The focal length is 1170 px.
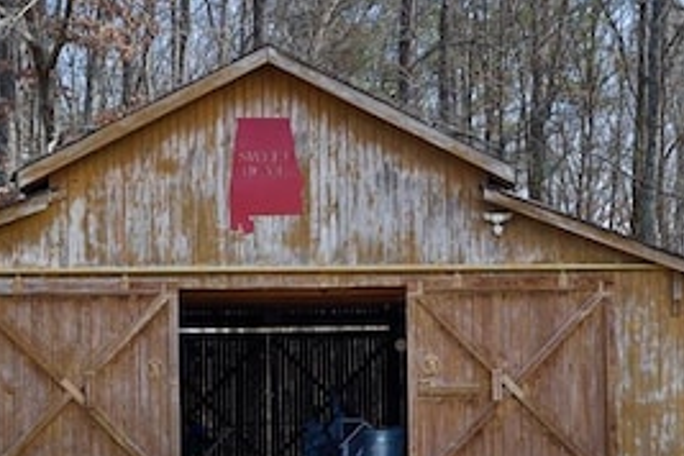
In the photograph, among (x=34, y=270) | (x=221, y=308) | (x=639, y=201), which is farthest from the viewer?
(x=639, y=201)

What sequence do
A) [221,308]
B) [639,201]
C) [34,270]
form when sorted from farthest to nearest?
[639,201] > [221,308] > [34,270]

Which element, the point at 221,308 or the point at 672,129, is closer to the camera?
the point at 221,308

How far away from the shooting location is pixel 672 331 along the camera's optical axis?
12.4 meters

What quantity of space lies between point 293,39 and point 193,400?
872 cm

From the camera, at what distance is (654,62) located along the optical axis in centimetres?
2340

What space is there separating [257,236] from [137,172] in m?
1.42

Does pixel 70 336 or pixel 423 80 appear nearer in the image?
pixel 70 336

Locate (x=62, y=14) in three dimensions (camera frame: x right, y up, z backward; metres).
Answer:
(-4.99, 3.80, -21.64)

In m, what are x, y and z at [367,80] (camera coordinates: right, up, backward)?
(0.55, 3.07, -25.05)

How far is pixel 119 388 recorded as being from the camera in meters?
12.3

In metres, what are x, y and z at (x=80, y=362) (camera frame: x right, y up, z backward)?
(-2.73, -1.41, -12.27)

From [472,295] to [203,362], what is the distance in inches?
282

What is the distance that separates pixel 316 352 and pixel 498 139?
888cm

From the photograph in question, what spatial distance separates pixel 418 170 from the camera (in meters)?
12.5

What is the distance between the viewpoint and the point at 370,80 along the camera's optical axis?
2504cm

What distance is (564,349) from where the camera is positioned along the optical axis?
487 inches

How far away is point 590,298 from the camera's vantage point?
12.4m

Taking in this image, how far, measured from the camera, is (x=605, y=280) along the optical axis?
12439mm

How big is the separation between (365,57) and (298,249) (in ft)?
43.4

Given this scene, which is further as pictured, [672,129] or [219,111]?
[672,129]

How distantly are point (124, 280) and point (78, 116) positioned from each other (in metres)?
13.2

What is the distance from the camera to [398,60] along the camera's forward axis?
2457 cm
